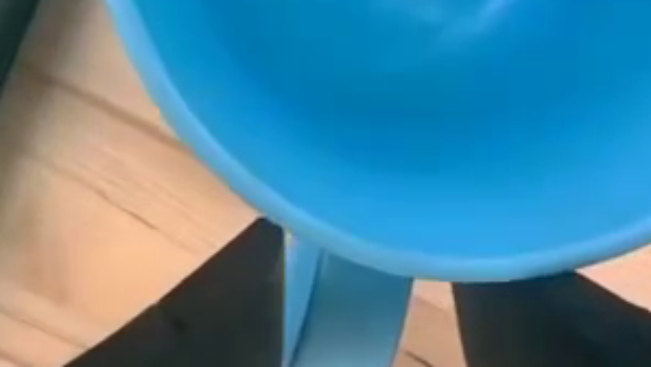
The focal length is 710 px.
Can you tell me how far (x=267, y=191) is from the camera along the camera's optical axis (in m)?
0.071

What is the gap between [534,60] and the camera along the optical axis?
116 millimetres

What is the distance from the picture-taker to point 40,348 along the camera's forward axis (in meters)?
0.178

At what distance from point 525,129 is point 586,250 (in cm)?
3.2

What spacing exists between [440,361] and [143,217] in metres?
0.082

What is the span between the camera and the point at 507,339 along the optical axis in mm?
86

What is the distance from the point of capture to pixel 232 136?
7.6 centimetres

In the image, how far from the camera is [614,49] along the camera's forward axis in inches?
4.00

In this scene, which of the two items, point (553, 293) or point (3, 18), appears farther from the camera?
point (3, 18)

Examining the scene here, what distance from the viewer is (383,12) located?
128 mm

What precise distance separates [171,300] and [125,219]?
0.326 ft

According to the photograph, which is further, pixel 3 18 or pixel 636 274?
pixel 636 274

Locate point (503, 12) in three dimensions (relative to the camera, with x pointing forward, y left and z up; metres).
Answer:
(0.125, -0.032, 0.031)

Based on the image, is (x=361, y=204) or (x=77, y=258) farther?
(x=77, y=258)

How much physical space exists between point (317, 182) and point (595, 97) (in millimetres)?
43

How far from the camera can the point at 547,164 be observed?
91 mm

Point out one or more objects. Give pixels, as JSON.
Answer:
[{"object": "handle", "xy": [344, 346]}]

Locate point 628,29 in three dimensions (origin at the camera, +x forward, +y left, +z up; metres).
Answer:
(0.101, -0.043, 0.022)
